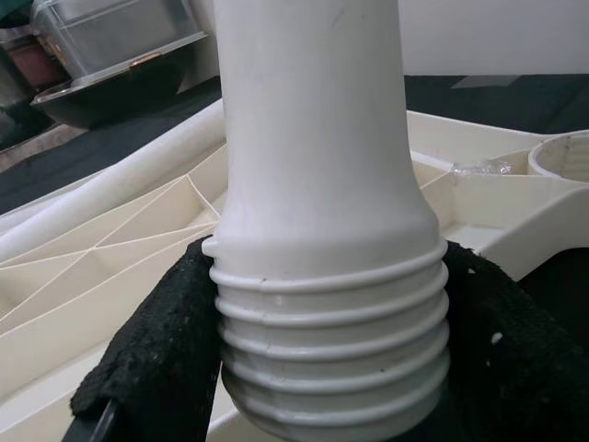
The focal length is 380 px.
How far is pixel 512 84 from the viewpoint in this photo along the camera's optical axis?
1.115 feet

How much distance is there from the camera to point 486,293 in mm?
69

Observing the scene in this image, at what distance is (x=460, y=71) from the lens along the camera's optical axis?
1.345 feet

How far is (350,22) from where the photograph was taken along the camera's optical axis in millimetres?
64

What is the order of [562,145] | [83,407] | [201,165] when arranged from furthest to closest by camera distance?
[201,165] → [562,145] → [83,407]

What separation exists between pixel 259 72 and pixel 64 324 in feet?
0.65

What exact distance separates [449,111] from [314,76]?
0.31 meters

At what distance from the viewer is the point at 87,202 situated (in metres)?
0.30

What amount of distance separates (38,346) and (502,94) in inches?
15.28

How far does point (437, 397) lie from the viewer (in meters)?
0.07

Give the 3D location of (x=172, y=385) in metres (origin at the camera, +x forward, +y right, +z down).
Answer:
(0.061, -0.020, 0.027)

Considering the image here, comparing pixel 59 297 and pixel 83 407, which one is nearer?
pixel 83 407

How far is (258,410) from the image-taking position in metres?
0.07

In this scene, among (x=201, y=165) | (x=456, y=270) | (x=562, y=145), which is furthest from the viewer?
(x=201, y=165)

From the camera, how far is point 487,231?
0.19 metres

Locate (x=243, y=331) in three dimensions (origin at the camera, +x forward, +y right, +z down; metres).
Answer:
(0.070, -0.010, 0.021)

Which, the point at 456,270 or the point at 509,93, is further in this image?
the point at 509,93

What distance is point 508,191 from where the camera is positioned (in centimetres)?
17.8

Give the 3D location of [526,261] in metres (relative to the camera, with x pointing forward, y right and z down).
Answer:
(0.166, 0.102, 0.018)

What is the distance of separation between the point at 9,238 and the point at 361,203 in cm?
32.7

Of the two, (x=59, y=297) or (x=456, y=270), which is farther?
(x=59, y=297)

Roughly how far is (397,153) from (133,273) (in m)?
0.18
